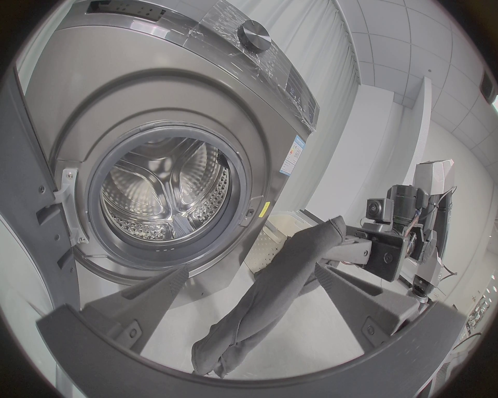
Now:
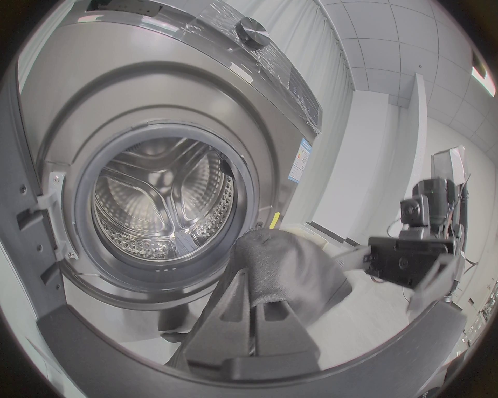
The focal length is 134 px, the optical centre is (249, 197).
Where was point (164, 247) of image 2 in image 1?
[162, 229]
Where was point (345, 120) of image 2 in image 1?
[347, 113]
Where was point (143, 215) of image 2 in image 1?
[142, 199]
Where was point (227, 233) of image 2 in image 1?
[221, 218]
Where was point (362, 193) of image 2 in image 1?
[356, 187]
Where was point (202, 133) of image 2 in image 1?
[202, 133]
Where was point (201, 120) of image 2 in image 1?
[201, 121]
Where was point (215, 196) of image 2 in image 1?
[212, 181]
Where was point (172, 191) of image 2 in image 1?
[171, 176]
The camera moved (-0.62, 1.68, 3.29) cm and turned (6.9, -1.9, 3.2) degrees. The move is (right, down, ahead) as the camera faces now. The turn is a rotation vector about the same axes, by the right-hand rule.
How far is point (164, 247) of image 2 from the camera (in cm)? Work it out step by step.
Match in image 1: (162, 229)
Lens distortion: too large to triangulate
Depth ~ 45.4 cm
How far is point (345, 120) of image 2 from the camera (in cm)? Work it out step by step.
Match in image 1: (347, 113)
Lens distortion: too large to triangulate
Depth ~ 185.7 cm
